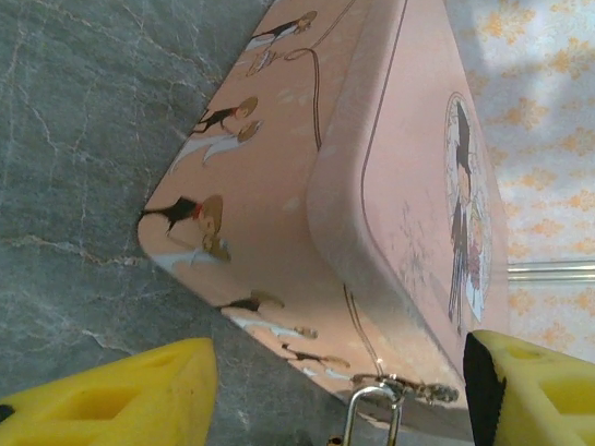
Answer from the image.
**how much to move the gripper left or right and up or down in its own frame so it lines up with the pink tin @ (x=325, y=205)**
left: 0.5 centimetres; up: 2.2 centimetres

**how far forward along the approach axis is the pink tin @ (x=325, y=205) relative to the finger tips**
2.9 centimetres

